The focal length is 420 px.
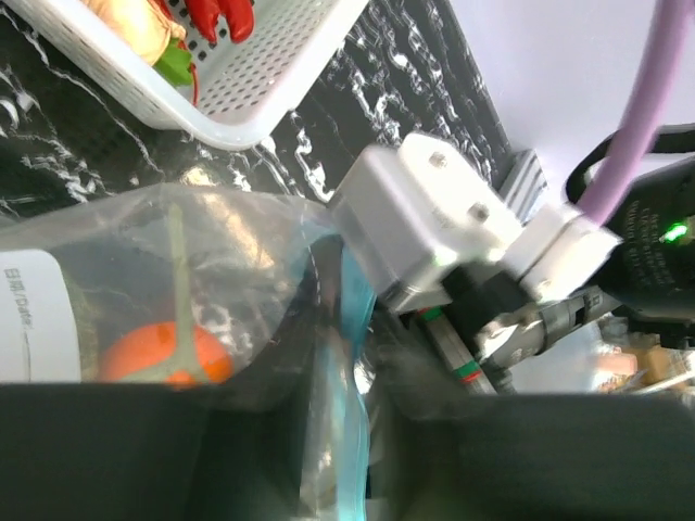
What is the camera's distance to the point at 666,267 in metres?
0.133

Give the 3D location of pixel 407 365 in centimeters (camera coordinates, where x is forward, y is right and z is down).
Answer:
(9.2, 1.3, 2.2)

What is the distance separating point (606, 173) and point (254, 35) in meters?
0.317

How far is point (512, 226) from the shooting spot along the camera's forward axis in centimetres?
11.1

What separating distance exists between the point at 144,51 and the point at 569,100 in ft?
2.204

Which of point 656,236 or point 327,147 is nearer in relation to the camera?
point 656,236

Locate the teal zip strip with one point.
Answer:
(353, 327)

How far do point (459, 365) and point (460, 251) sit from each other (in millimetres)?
61

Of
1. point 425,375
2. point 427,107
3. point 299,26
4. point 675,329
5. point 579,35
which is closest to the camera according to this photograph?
point 425,375

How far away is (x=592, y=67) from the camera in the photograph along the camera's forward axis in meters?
0.638

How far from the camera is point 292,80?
0.266m

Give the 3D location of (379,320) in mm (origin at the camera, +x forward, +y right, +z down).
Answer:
(128, 9, 17)

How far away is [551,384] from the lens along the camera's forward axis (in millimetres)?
751

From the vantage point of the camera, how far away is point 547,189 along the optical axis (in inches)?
32.07

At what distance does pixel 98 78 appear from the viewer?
0.267 meters

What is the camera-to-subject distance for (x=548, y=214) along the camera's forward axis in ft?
0.326

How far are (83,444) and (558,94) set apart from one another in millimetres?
807

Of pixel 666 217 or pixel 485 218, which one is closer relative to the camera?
pixel 485 218
